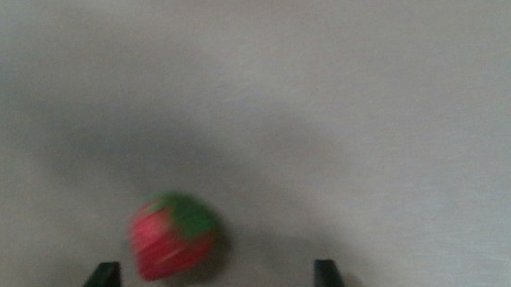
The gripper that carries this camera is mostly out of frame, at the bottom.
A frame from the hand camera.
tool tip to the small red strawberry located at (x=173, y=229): 2.6 centimetres
